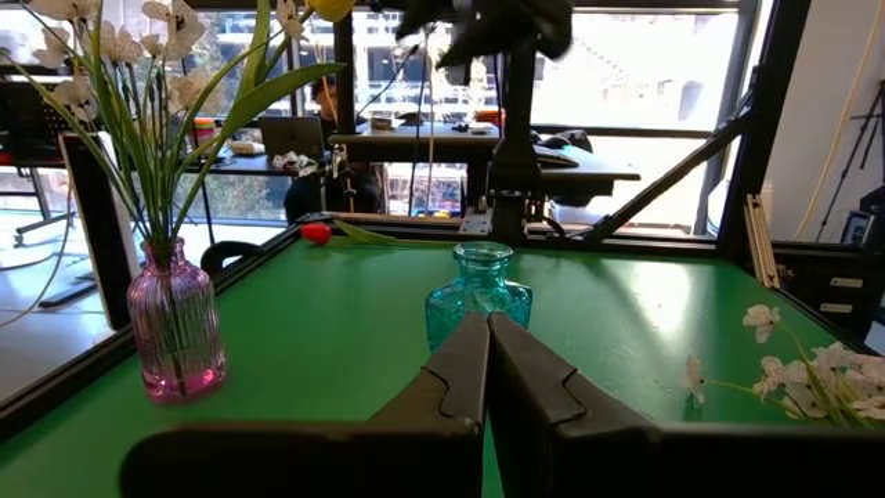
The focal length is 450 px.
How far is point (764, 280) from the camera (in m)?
0.637
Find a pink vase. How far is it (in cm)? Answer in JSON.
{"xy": [170, 298], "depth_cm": 34.4}
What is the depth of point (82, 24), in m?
0.276
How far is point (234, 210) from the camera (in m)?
3.445
